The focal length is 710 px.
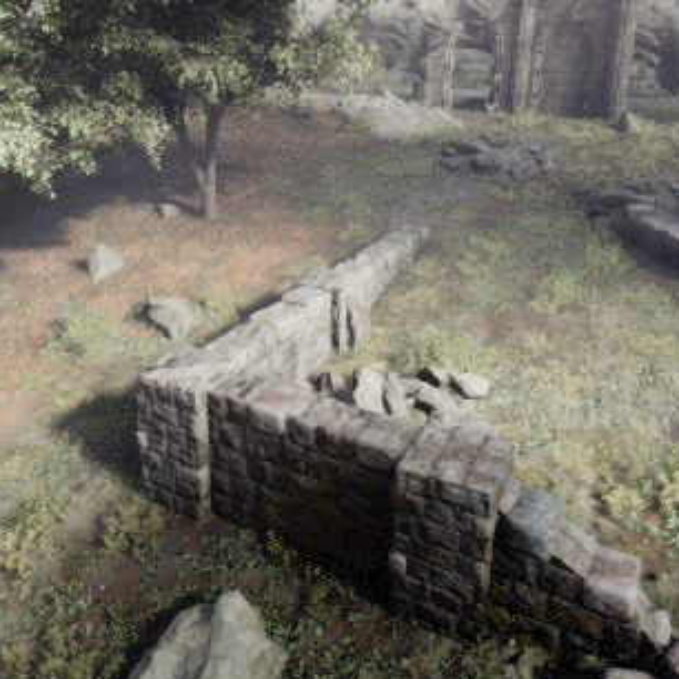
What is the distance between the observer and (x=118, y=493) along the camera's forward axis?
1293 cm

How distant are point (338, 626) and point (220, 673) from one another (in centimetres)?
187

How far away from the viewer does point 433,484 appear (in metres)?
9.72

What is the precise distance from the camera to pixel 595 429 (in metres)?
13.8

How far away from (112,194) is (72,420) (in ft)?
37.6

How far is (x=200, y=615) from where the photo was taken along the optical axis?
10511mm

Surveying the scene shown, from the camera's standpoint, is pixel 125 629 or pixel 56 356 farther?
pixel 56 356

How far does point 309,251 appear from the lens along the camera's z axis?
19968mm

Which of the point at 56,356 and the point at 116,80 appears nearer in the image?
the point at 56,356

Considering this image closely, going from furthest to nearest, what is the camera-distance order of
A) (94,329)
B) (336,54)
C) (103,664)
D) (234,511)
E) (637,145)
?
(637,145) → (336,54) → (94,329) → (234,511) → (103,664)

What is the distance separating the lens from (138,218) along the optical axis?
21.8 metres

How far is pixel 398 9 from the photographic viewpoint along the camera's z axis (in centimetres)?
4572

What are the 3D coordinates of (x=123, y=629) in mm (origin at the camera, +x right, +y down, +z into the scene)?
(-3130, 4059, 10880)

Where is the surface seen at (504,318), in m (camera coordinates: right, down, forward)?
(3.87, -0.60, 16.97)

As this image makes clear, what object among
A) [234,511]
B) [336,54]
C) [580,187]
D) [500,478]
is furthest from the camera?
[580,187]

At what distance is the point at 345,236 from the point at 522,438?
28.7 feet

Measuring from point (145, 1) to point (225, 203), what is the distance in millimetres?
7405

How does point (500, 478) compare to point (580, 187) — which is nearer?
point (500, 478)

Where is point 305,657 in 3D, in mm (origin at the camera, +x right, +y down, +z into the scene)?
(-494, 4264, 10539)

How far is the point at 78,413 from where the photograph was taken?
14505mm

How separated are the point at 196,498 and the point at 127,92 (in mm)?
10041

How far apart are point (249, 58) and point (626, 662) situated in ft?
57.1

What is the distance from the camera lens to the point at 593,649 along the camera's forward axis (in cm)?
1000
